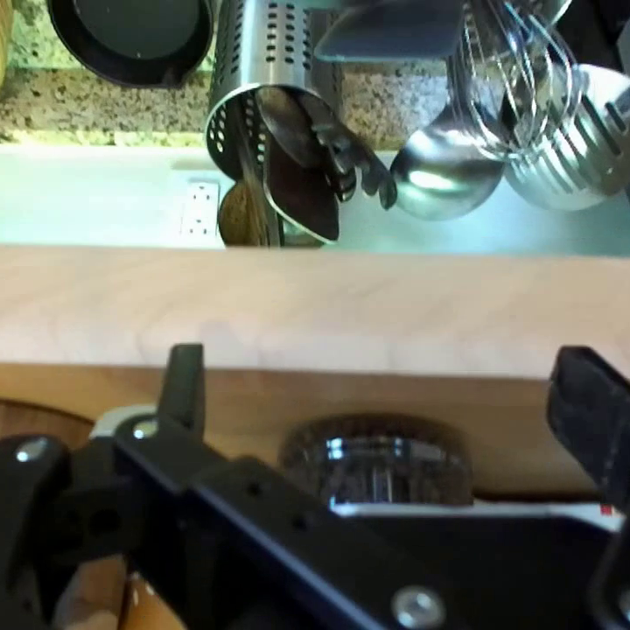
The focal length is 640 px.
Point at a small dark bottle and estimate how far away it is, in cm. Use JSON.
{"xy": [375, 459], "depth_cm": 20.1}
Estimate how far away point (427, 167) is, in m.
0.47
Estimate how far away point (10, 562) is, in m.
0.08
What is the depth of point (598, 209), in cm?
59.4
